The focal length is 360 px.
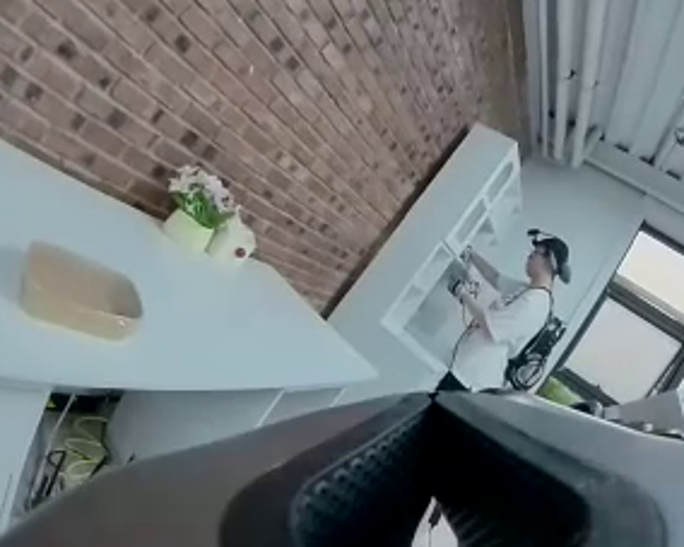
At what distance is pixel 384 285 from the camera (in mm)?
1661

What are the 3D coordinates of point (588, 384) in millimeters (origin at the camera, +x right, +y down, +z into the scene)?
(1773, 900, 2284)

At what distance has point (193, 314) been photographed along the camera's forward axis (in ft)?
2.327

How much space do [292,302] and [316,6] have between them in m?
0.859

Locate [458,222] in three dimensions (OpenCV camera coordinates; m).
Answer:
(0.521, -0.224, 1.565)

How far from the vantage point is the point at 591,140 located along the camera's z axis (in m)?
2.093

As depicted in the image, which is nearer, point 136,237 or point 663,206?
point 136,237

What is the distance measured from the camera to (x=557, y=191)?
2.339 metres

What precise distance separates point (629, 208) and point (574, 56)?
1.342 meters

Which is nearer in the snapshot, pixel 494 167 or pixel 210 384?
pixel 210 384

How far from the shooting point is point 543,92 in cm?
178.4

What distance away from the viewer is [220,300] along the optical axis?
83.6cm

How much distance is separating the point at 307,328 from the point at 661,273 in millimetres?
2719

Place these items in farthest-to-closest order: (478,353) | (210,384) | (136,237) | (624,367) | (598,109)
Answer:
(624,367) → (598,109) → (478,353) → (136,237) → (210,384)

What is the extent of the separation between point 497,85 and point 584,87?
0.489 metres

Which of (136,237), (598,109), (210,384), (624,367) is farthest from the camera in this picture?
(624,367)

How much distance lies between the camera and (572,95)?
1.683 meters

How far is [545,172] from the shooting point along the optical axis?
239.7 cm

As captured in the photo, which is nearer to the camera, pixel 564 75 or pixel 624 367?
pixel 564 75

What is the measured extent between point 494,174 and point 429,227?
1.312ft

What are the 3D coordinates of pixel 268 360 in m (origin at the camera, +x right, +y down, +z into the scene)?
(-0.150, 0.175, 0.757)

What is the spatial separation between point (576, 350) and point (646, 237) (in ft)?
3.528

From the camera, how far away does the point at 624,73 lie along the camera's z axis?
150.5 cm
